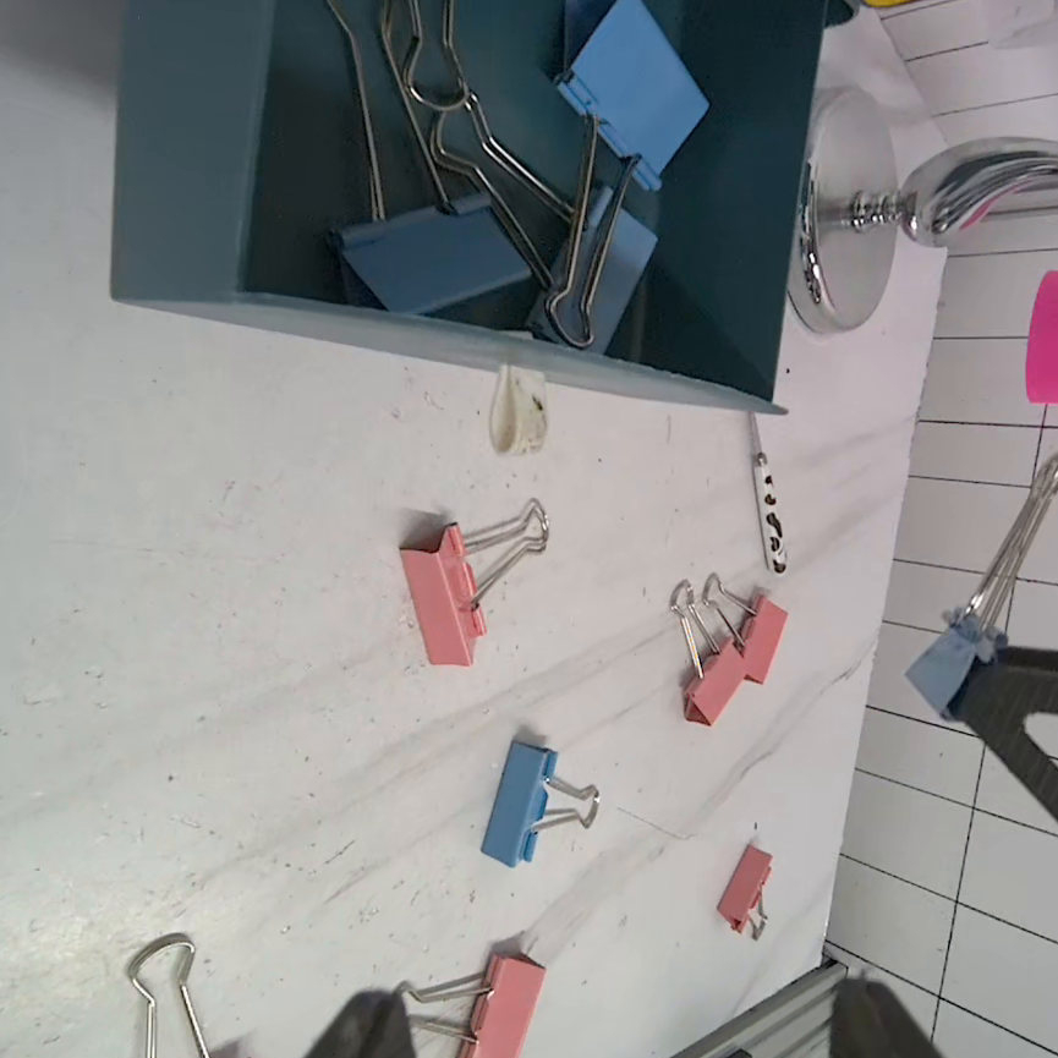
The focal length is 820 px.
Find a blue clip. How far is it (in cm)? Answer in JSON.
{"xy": [626, 81], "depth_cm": 25.8}
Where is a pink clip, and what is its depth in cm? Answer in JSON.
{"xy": [741, 902], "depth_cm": 59.0}
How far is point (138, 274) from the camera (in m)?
0.159
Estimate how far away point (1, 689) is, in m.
0.231
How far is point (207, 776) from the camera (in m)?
0.282
